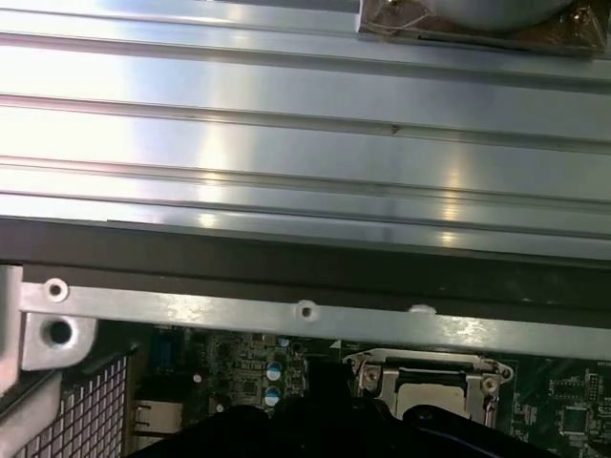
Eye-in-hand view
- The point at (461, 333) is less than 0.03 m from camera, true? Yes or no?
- No
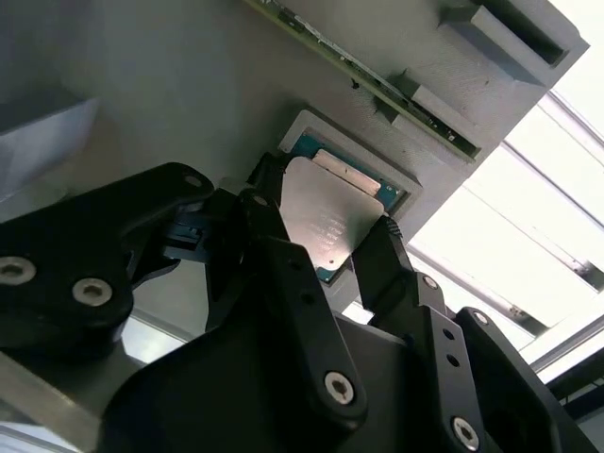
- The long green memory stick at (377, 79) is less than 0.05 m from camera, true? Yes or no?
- No
